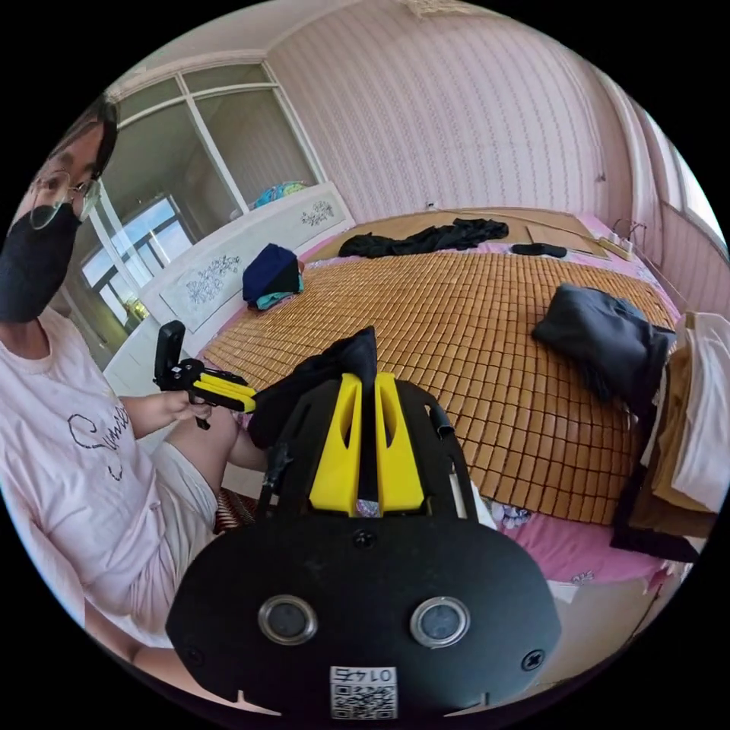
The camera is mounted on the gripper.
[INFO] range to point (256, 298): 1027 millimetres
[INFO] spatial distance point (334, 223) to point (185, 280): 1502 millimetres
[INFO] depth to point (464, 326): 480 millimetres
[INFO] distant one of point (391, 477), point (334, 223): point (334, 223)
